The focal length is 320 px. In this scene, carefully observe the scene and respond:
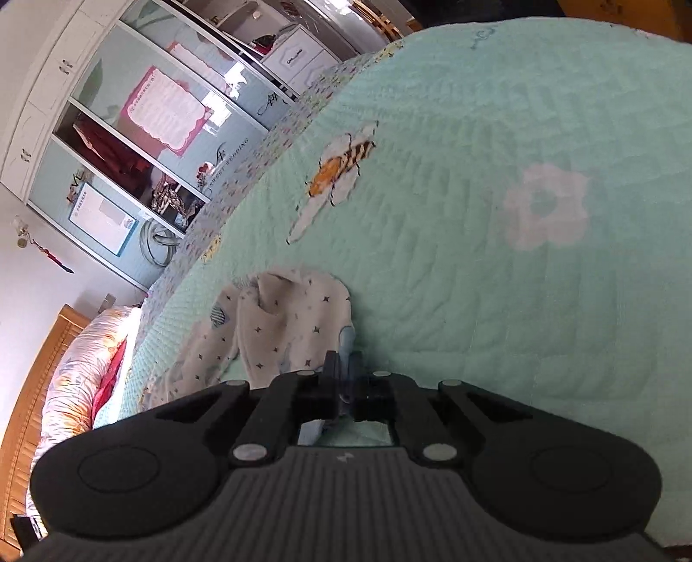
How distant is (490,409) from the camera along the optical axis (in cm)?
7.6

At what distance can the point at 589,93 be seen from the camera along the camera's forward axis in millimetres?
115

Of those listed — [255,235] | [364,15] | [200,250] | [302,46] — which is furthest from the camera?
[364,15]

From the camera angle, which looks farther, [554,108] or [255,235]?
[255,235]

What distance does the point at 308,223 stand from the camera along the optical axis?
31.1cm

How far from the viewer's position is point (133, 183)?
2.090 metres

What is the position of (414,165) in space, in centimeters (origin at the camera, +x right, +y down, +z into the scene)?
(4.7, -8.2, 21.5)

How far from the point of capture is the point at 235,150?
82.42 inches

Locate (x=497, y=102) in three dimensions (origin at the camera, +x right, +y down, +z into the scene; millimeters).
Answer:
(102, -123, 179)

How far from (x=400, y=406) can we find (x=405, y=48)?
0.558 meters

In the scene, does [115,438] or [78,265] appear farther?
[78,265]

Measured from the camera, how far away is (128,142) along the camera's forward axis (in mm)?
1825

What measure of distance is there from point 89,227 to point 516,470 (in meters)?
3.056

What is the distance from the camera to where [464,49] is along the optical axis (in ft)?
0.893

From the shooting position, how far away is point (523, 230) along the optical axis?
4.63 inches

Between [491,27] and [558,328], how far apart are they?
0.362 meters

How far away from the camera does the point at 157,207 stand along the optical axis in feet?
7.249

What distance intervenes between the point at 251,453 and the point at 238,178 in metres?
1.207

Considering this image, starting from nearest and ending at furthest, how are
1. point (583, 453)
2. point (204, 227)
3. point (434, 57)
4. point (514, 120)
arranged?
point (583, 453), point (514, 120), point (434, 57), point (204, 227)

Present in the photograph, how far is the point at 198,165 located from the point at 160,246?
0.773 meters

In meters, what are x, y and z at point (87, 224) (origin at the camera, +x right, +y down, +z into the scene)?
(-2.221, -0.495, 2.055)

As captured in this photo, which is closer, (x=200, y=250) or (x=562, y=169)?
(x=562, y=169)

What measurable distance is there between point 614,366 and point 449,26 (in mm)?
509
